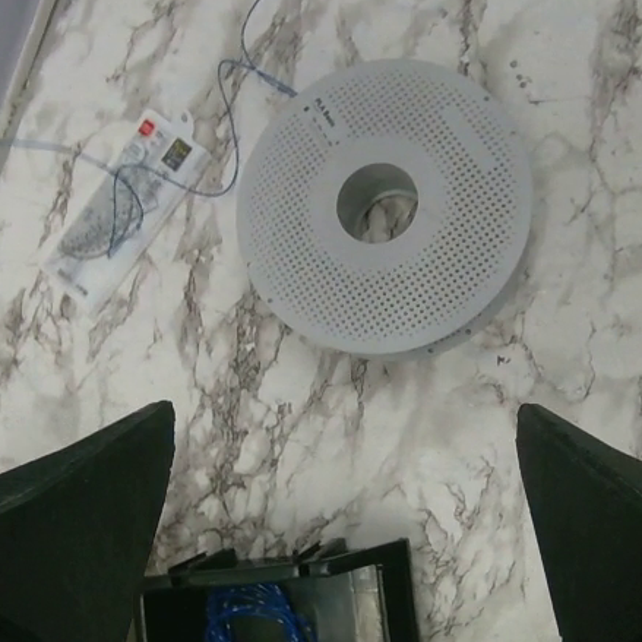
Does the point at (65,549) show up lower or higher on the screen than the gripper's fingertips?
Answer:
Lower
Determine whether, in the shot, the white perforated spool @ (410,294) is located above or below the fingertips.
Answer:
Above
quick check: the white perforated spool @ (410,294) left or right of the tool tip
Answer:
Right
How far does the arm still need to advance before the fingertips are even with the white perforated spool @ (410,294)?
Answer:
179 mm
